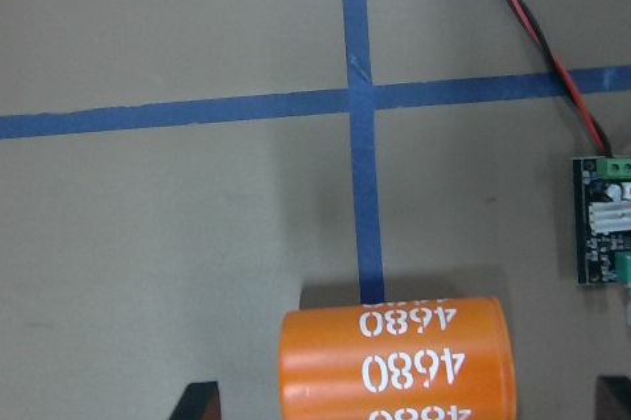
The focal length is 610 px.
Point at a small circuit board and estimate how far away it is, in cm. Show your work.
Pixel: (619, 230)
Edge pixels: (617, 157), (623, 282)
Size in pixels = √((623 − 617)² + (282 − 157)²) = 125 px
Physical size ≈ 4.9 cm
Distance = focal length × physical size ÷ size in pixels = 610 × 4.9 ÷ 125 = 23.9 cm
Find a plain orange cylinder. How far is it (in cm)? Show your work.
Pixel: (423, 366)
Edge pixels: (280, 374), (512, 361)
Size in pixels = √((512 − 280)² + (374 − 361)²) = 232 px
Physical size ≈ 7.9 cm
Distance = focal length × physical size ÷ size in pixels = 610 × 7.9 ÷ 232 = 20.8 cm
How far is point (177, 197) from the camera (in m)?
0.259
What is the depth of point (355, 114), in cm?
25.4
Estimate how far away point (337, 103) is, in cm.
25.4
